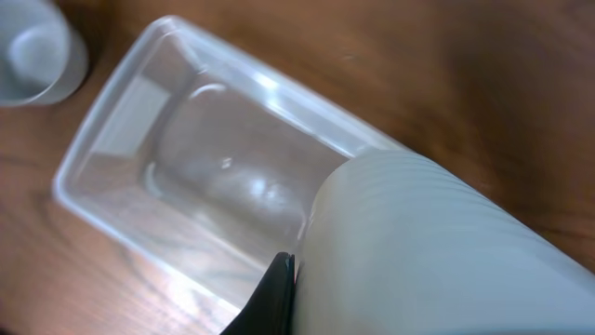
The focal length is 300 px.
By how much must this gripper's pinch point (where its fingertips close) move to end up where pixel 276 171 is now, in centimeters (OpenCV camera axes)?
(-2.1, -2.9, 25.4)

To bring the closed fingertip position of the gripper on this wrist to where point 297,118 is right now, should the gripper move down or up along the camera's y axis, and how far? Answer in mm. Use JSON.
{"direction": "up", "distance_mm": 89}

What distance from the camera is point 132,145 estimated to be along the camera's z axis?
33.5 centimetres

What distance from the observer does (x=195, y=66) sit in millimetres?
358

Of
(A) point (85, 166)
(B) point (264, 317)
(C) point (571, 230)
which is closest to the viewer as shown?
(B) point (264, 317)

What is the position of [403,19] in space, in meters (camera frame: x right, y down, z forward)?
(0.128, -0.172, 0.351)

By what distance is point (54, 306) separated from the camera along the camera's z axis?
35.2 centimetres

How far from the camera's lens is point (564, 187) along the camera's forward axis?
1.115 ft

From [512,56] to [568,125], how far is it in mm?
101

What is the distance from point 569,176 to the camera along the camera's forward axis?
13.39 inches

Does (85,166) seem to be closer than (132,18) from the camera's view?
Yes

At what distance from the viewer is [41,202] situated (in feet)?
1.170

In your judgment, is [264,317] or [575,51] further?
[575,51]

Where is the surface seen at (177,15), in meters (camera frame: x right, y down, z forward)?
(-0.141, -0.181, 0.360)

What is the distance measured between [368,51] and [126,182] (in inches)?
12.74

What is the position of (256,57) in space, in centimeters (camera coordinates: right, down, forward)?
(-4.6, -12.9, 35.6)

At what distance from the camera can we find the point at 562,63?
0.344 m

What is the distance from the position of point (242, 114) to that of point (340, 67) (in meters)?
0.128

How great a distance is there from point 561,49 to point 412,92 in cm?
17.8

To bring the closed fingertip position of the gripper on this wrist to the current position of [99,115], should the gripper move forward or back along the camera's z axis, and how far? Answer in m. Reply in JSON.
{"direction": "forward", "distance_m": 0.158}

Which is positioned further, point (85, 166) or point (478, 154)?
point (478, 154)

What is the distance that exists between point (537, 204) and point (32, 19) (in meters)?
0.607

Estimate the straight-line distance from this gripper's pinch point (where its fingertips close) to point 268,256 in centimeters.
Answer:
26.2

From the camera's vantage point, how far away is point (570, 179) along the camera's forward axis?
0.340m

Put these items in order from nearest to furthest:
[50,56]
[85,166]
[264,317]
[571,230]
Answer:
1. [264,317]
2. [85,166]
3. [571,230]
4. [50,56]

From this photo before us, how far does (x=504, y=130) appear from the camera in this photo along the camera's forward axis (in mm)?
344
